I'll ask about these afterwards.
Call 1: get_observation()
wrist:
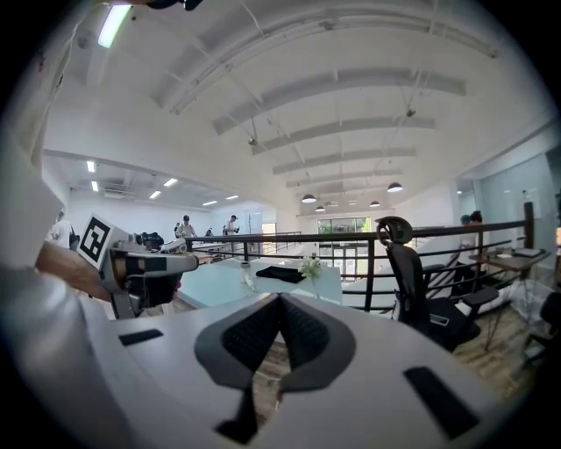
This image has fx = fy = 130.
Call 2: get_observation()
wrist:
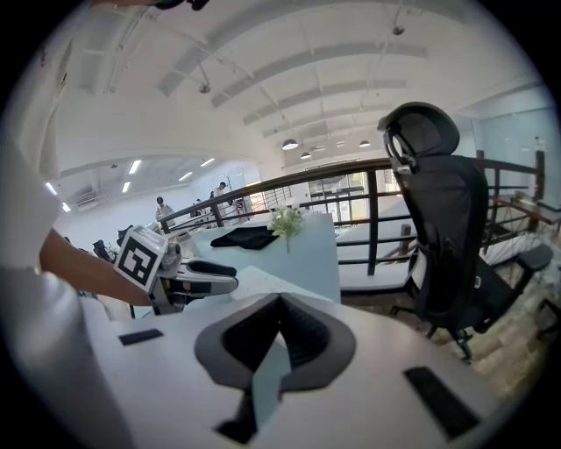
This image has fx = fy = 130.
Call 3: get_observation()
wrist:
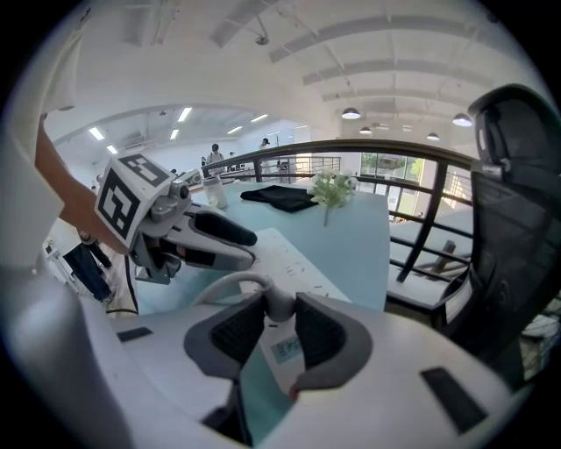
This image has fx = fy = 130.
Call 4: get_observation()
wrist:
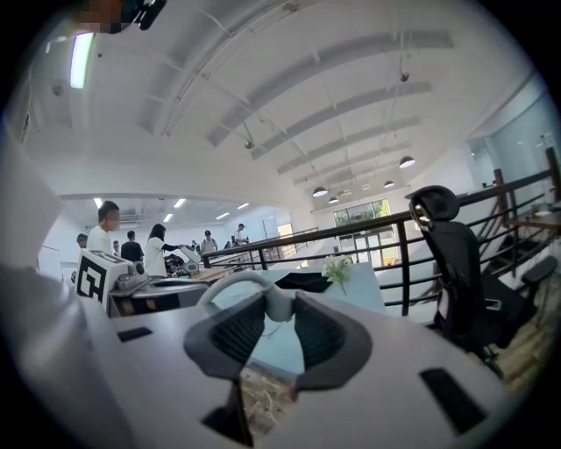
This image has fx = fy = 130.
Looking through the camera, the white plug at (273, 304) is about 0.10 meters away.
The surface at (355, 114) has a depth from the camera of 2.68 meters.
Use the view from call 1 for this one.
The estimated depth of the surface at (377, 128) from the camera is 2.52 meters.
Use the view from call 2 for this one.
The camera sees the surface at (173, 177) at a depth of 4.56 meters.
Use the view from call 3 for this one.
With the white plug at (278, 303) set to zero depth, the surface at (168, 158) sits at 3.73 meters.
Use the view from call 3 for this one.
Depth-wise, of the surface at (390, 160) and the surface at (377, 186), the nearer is the surface at (390, 160).
